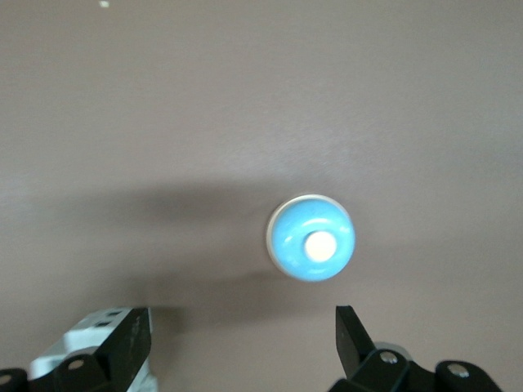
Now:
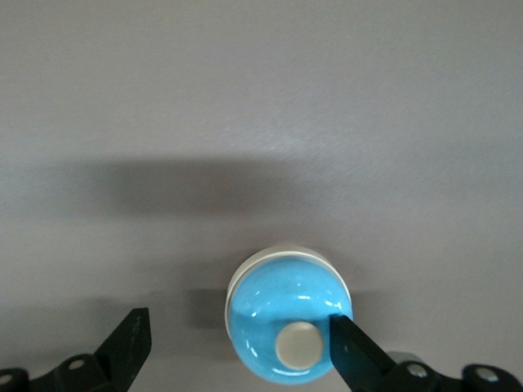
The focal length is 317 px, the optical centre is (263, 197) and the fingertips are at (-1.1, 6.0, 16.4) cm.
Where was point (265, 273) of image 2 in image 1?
[292, 211]
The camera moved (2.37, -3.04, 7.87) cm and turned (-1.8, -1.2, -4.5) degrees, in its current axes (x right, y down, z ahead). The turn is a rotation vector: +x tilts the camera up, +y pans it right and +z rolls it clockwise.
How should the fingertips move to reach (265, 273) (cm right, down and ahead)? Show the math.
In image 1: (292, 211)
Lens distortion: small
With the camera's turn undone = (292, 211) rotated by (1.8, 1.2, 4.5) degrees = (298, 204)
Disparity in y = 204 − 273 = -69 px
Pixels from centre = 204 − 197 = 7 px
Depth = (focal length × move down − pixels from centre × move ahead) ÷ disparity = (317 × (-3.04) − 7 × 7.87) ÷ (-69) = (-963.68 − 55.09) ÷ (-69) = -1018.77 ÷ (-69) = 14.8 cm
Right of the camera = (x − centre x) × depth ÷ focal length = (265 − 263) × 14.8 ÷ 317 = 0.1 cm
Down from the camera = (y − centre y) × depth ÷ focal length = (273 − 197) × 14.8 ÷ 317 = 3.5 cm
From the fingertips = (right, down, depth) − fingertips = (0.1, 3.5, 14.8) − (-1.1, 6.0, 16.4) = (1.2, -2.5, -1.6) cm
Is that point where the fingertips would close? no
